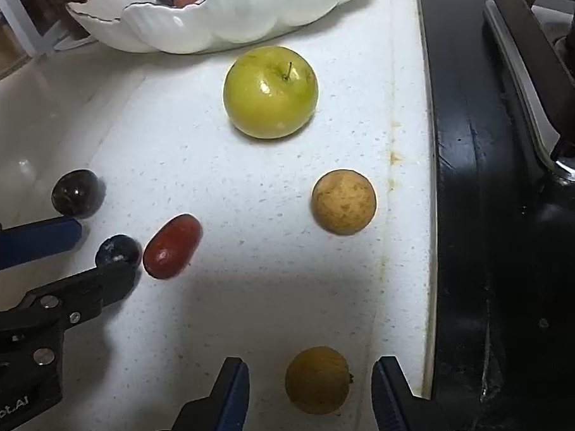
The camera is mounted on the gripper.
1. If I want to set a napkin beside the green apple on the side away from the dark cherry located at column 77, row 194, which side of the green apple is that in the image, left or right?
right
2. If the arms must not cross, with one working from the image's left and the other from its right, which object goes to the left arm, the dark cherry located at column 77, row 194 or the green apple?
the dark cherry
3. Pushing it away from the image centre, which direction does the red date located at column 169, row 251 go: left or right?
left
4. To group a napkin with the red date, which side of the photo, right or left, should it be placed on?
left
